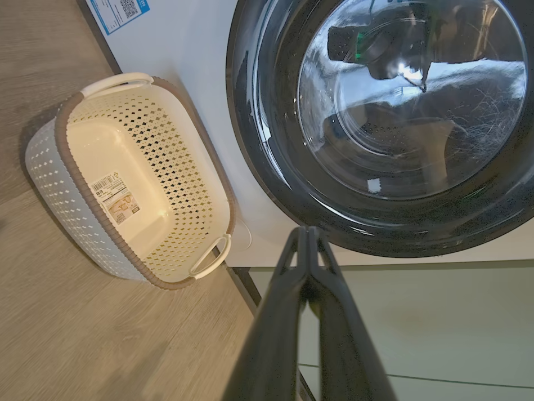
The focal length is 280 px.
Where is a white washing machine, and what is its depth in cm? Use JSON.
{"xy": [438, 127], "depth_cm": 38.7}
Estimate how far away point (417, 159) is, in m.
0.415
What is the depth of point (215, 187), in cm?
52.7
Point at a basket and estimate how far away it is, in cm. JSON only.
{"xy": [128, 175], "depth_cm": 49.3}
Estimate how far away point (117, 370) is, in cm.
43.3
